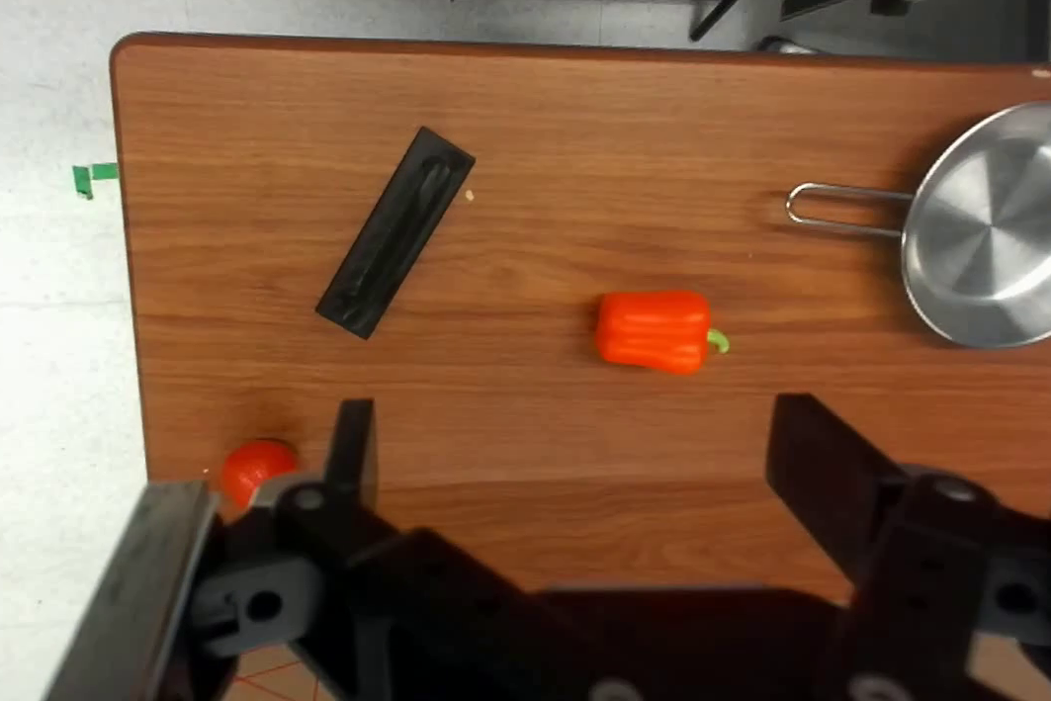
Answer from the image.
- How long is it, the orange-red pepper seen at x=655, y=330?
- around 6.3 cm
- Would a 9 cm slot accommodate the orange-red pepper seen at x=655, y=330 widthwise? Return a boolean.
- true
- How far from the steel pan seen at x=989, y=225 is the orange-red pepper seen at x=655, y=330?
- around 20.7 cm
